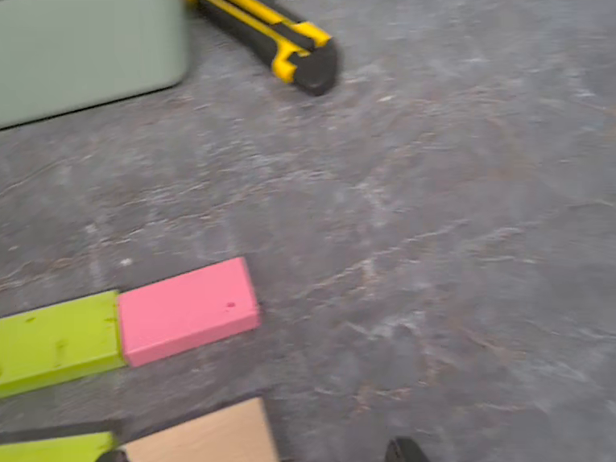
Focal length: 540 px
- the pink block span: 0.060 m
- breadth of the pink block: 0.031 m
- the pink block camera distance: 0.241 m
